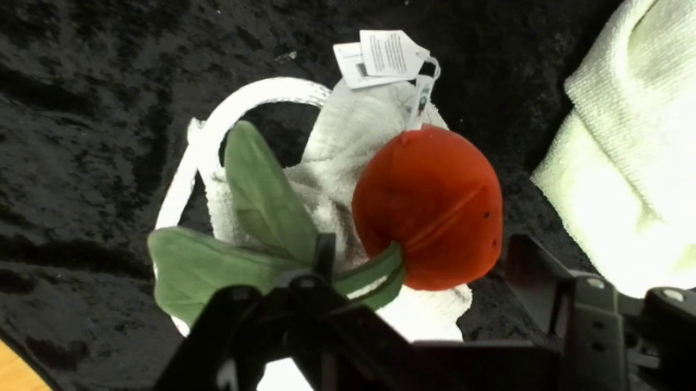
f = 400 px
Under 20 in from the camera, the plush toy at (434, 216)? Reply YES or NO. YES
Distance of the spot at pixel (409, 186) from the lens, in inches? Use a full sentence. From the lens, the spot at pixel (409, 186) is about 7.3 in away.
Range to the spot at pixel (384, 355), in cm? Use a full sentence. The spot at pixel (384, 355) has a depth from the camera of 8.3 cm.
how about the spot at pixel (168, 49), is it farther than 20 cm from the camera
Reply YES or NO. YES
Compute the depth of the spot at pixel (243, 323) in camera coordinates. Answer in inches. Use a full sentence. The spot at pixel (243, 323) has a depth from the camera of 3.9 in.
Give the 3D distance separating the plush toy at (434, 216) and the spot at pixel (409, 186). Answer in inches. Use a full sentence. Going straight from the plush toy at (434, 216) to the spot at pixel (409, 186) covers 0.7 in.
